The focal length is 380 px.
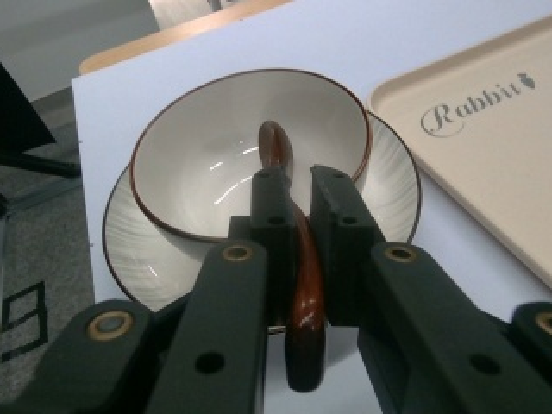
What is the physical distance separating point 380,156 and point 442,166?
4.7cm

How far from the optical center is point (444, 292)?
66 mm

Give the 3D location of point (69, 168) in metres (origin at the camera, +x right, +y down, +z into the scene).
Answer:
(-0.726, -0.137, 1.305)

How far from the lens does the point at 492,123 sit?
26.1 cm

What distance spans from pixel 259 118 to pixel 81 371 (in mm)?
188

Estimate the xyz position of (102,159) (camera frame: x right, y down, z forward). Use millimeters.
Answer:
(-144, -39, 309)

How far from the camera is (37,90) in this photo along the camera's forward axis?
161.5cm

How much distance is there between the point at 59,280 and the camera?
105.8 centimetres

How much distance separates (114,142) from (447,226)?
269 mm

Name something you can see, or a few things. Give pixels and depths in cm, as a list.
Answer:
- plate (140,259): 20.7 cm
- bowl (202,164): 22.1 cm

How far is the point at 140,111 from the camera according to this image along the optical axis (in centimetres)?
34.6

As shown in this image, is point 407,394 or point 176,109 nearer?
point 407,394

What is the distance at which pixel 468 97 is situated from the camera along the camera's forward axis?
283mm

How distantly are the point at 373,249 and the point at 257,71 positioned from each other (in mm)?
161

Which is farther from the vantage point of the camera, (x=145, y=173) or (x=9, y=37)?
(x=9, y=37)

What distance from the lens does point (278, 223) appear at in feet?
0.289

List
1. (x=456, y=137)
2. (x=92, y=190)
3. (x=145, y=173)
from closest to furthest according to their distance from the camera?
(x=145, y=173) → (x=456, y=137) → (x=92, y=190)

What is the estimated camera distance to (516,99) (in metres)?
0.274
